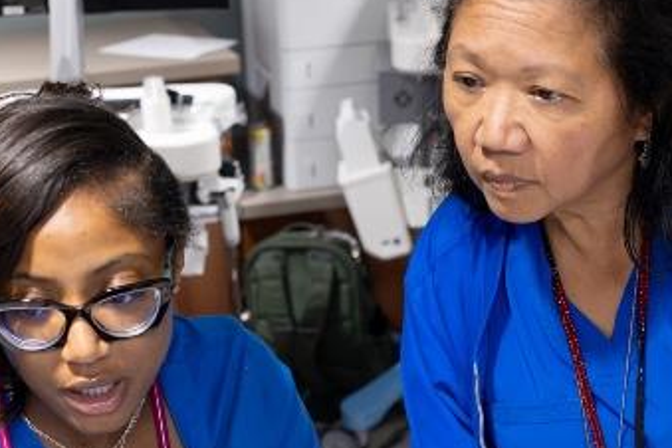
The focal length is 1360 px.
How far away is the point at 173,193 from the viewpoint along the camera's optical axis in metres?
1.25

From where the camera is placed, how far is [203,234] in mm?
2517

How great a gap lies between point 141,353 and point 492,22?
42 cm

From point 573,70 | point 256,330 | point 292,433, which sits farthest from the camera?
point 256,330

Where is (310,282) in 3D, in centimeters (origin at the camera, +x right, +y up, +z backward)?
(-6, -13, -305)

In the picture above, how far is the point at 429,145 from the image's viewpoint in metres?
1.49

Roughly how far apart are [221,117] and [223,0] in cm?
35

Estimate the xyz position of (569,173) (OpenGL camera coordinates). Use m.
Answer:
(0.20, 0.04, -1.19)

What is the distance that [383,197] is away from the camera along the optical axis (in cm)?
298

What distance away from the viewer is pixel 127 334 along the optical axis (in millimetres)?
1138

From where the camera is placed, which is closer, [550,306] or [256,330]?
[550,306]

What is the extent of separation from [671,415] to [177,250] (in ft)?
1.64

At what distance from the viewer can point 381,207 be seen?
299cm

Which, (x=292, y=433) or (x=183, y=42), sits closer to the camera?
(x=292, y=433)

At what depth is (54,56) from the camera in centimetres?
243

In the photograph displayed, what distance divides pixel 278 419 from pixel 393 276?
2.10m

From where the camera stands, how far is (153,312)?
1154 millimetres

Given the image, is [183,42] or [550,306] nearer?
[550,306]

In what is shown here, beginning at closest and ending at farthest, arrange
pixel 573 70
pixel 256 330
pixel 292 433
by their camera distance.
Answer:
pixel 573 70 < pixel 292 433 < pixel 256 330

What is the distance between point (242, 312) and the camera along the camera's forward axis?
10.3ft

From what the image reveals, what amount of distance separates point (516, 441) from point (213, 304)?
170 centimetres

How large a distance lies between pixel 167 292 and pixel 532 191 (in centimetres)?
33

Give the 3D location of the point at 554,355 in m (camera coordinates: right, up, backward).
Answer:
(0.22, -0.13, -1.36)
